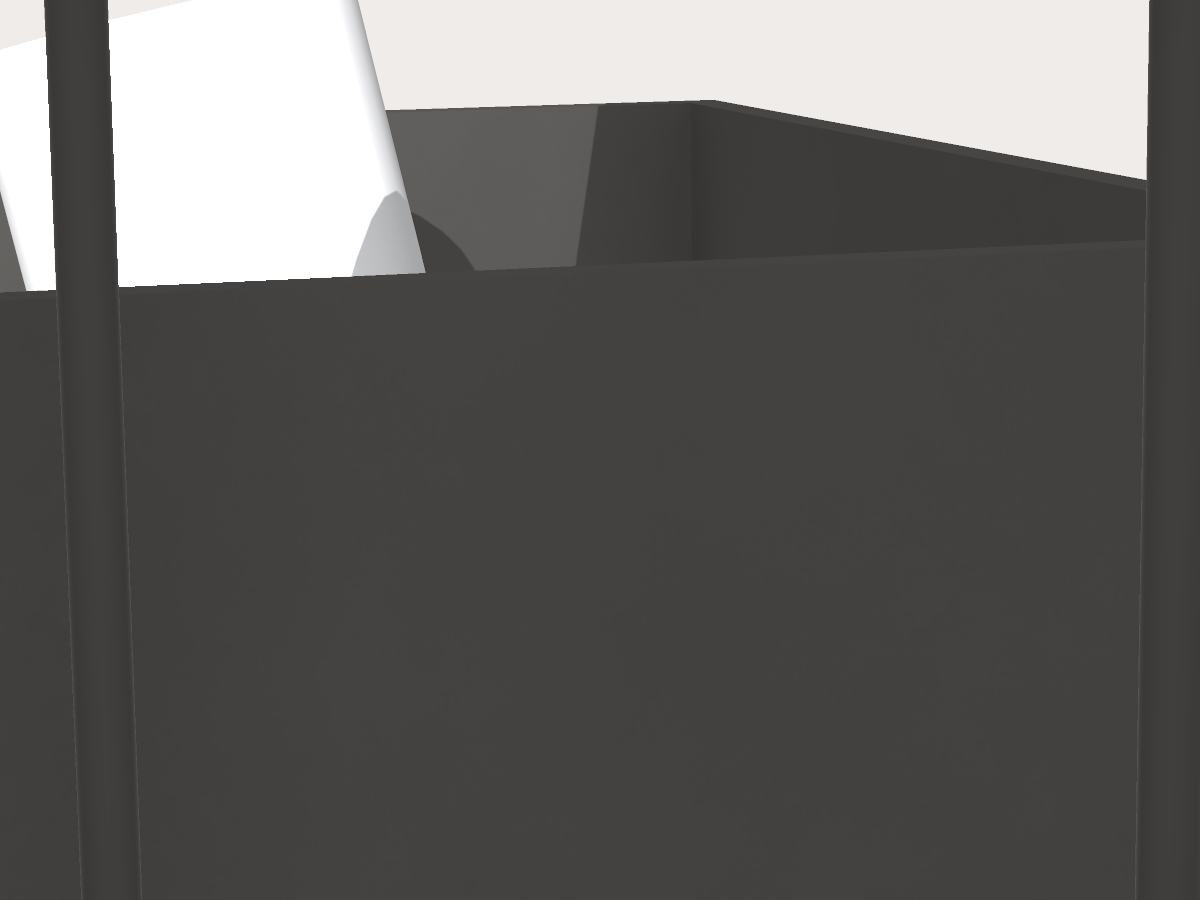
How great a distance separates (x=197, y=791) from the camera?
489 millimetres

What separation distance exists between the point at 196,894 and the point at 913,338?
14.0 cm

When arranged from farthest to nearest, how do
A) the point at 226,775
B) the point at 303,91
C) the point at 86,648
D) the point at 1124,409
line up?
the point at 303,91, the point at 1124,409, the point at 226,775, the point at 86,648

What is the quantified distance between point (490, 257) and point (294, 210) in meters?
0.178

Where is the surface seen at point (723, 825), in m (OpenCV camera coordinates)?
(0.020, 0.060, 0.514)

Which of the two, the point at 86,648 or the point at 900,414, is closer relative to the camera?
the point at 86,648

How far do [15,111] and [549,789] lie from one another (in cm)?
26.2

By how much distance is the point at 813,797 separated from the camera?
0.518 meters

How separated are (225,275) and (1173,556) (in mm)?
325

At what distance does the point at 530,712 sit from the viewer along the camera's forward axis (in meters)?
0.502

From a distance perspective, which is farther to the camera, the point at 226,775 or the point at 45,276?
the point at 45,276

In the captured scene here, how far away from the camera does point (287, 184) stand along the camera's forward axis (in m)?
0.697

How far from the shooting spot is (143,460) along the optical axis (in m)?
0.479

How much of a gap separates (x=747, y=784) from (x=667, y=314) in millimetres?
77

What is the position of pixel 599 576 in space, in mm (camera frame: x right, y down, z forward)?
(0, 20, 501)

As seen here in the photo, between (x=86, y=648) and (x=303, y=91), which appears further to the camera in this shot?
(x=303, y=91)

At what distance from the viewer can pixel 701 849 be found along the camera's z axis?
0.514m

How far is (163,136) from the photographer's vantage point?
689mm

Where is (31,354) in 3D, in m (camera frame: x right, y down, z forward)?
(-0.083, -0.014, 0.471)

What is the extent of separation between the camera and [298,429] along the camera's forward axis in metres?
0.484

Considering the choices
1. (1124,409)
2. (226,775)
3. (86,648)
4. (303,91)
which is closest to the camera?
(86,648)

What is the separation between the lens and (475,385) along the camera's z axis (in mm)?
491

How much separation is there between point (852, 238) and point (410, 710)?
0.979 ft
